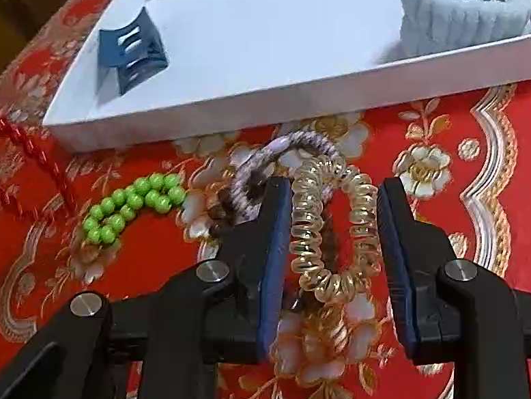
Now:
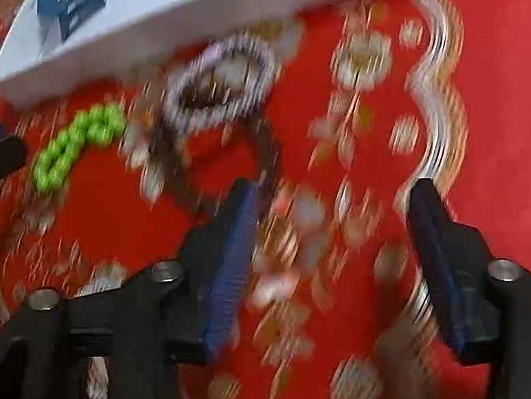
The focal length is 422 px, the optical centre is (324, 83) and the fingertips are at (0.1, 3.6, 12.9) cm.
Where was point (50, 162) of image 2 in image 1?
[102, 217]
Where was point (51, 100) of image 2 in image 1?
[106, 152]
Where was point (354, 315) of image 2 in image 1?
out of view
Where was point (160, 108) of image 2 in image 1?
[224, 190]
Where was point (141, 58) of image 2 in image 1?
[204, 132]
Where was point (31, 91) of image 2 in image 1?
[85, 140]
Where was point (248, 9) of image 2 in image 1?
[316, 104]
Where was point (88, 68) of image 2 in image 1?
[147, 131]
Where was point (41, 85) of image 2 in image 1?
[96, 137]
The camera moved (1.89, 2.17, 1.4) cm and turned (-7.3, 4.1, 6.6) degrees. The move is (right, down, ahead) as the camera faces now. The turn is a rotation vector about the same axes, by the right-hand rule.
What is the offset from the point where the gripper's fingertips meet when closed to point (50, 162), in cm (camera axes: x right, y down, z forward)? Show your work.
In image 1: (102, 217)
Lens distortion: too large to triangulate
Depth: about 20.3 cm
Right of the camera: about -15.8 cm
Down from the camera: about 4.5 cm
From the fingertips = (right, down, depth) - fingertips = (-15.8, 4.5, 20.3) - (0.1, 3.6, 12.9) = (-15.9, 0.9, 7.4) cm
Would closing now pinch that exact spot? no
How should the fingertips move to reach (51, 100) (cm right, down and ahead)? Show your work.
In image 1: (106, 152)
Lens distortion: too large to triangulate
Depth: about 24.4 cm
Right of the camera: about -18.6 cm
Down from the camera: about 1.1 cm
From the fingertips = (right, down, depth) - fingertips = (-18.6, 1.1, 24.4) - (0.1, 3.6, 12.9) = (-18.7, -2.5, 11.5) cm
Would closing now pinch that exact spot? no
